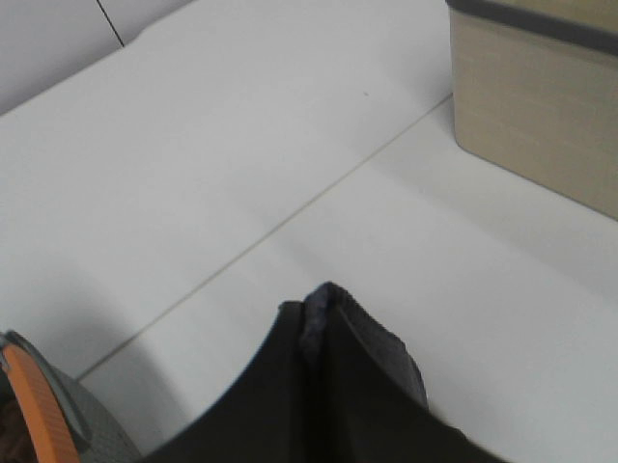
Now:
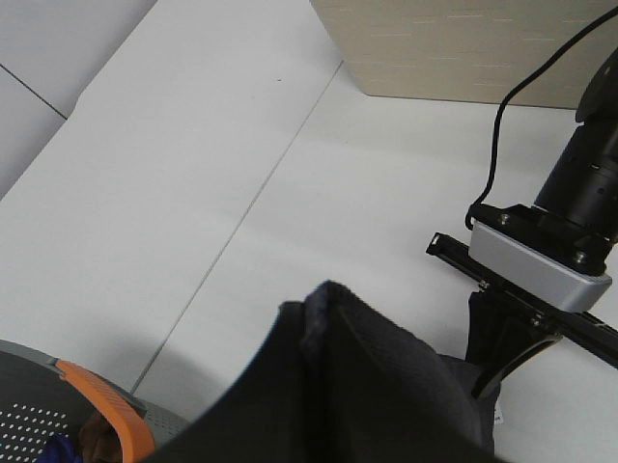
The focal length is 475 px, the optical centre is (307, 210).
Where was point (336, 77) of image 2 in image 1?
[431, 115]
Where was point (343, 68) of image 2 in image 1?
[444, 109]
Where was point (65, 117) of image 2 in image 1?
[122, 43]
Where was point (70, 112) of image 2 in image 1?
[129, 41]
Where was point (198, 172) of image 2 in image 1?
[243, 158]
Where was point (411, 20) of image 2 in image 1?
[568, 92]
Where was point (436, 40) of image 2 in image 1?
[585, 126]
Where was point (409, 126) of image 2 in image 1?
[501, 204]
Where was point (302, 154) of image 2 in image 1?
[366, 186]
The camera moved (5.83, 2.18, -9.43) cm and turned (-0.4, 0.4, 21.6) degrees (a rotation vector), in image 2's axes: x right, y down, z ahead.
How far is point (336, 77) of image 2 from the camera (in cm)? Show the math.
In image 1: (431, 115)
Lens distortion: small
Without the rotation = (431, 115) rotated by (0.4, -0.4, -21.6) degrees = (383, 73)
Shift in x = 383 − 336 = 47 px
Pixels from centre = 383 − 307 = 76 px
Depth = (focal length × move right − pixels from centre × move ahead) / shift = (475 × 5.83 − 76 × (-9.43)) / 47 = (2769.25 − (-716.68)) / 47 = 3485.93 / 47 = 74.2 cm
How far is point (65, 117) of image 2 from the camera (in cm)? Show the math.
In image 1: (122, 43)
Lens distortion: small
Without the rotation = (122, 43) rotated by (0.4, -0.4, -21.6) degrees = (68, 120)
Shift in x = 68 − 65 = 3 px, too small to triangulate
Depth by eye ≈ 106.2 cm
